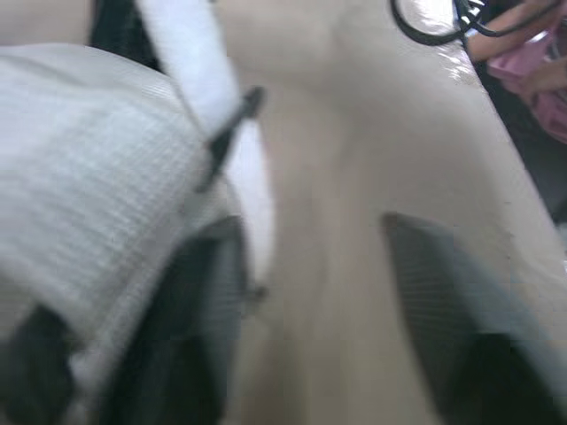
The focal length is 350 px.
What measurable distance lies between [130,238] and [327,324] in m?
0.067

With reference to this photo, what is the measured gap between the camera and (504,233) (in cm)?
15.2

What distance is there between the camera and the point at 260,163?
0.352 ft

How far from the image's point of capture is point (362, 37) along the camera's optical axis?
0.801 feet

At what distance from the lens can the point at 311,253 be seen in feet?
0.393

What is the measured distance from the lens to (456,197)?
0.159m

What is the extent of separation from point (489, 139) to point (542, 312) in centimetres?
10.9

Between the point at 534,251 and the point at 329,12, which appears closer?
the point at 534,251

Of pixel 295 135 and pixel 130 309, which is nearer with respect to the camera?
pixel 130 309

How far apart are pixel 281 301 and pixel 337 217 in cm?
4.3

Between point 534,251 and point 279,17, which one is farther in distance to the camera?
point 279,17

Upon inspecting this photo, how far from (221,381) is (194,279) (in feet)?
0.063

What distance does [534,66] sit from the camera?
2.592ft

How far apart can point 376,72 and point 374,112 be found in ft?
0.153

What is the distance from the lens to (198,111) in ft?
0.262

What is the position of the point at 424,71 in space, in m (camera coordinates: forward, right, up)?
(0.235, 0.095, 0.095)

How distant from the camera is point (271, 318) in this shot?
102 millimetres

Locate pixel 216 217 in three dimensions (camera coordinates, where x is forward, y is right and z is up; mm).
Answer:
(87, -17, -1)

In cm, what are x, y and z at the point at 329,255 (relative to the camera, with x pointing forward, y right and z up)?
(12.1, 1.5, -1.5)

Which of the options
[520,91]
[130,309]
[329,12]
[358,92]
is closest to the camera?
[130,309]

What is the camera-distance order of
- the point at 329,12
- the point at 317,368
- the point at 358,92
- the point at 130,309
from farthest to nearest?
the point at 329,12
the point at 358,92
the point at 317,368
the point at 130,309

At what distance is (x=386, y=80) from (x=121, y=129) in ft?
0.616

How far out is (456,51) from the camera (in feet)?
0.883
